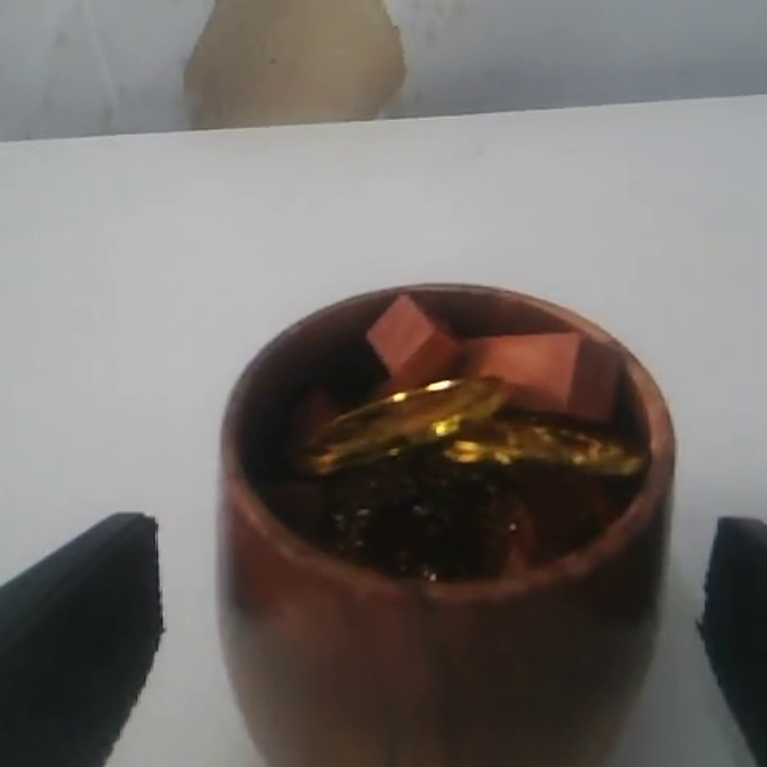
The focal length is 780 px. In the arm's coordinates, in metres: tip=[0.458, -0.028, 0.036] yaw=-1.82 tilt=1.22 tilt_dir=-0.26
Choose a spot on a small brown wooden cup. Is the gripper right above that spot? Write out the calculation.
Small brown wooden cup: at (448, 641)
Going straight down, the gripper lands at: (420, 727)
Gap right in the image ≈ 0.001 m
Gap up in the image ≈ -0.020 m, after correcting for the viewing angle (in raw pixels, the point is above the landing spot)
Image right, in the arm's axes = (cos(yaw), sin(yaw)) = (cos(-1.82), sin(-1.82)) = (-0.247, -0.969)
Image up, in the arm's axes = (-sin(yaw), cos(yaw)) = (0.969, -0.247)
Move = gap right * image right + gap up * image up = 0.001 * (-0.247, -0.969) + (-0.020) * (0.969, -0.247) = (-0.020, 0.004) m
New position = tip + move = (0.458, -0.028) + (-0.020, 0.004) = (0.438, -0.024) m
Distance to move = sqrt((-0.020)^2 + 0.004^2) = 0.02040 m
Lined up (within 0.02 m)? 0.02040 >= 0.02, so no
